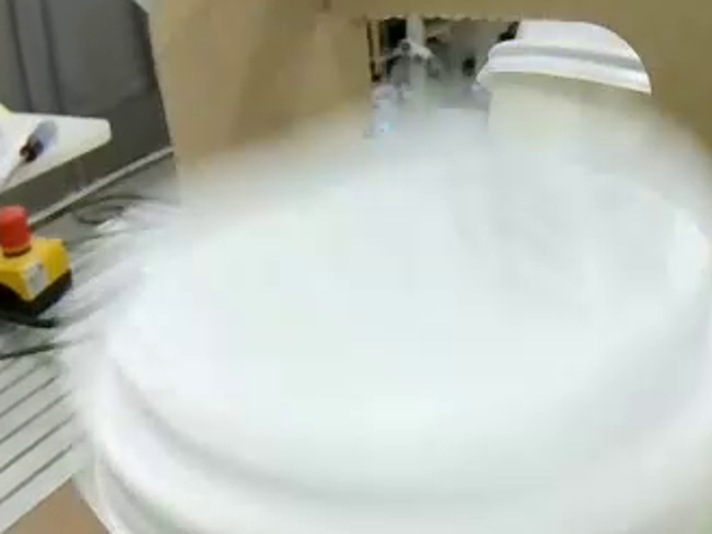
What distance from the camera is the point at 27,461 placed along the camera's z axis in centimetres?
56.8

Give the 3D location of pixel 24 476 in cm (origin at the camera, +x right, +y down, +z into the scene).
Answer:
(-25.3, 15.8, 55.1)

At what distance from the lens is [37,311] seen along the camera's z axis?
75.7cm

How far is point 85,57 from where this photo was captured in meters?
3.408

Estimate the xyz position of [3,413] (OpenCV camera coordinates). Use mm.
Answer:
(-301, 124, 620)

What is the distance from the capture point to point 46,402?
2.058 feet

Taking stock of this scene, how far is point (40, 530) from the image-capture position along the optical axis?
304 millimetres

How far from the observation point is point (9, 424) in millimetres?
608

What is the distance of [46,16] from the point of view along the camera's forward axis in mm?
3177

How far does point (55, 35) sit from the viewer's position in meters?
3.247

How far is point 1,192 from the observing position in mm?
828
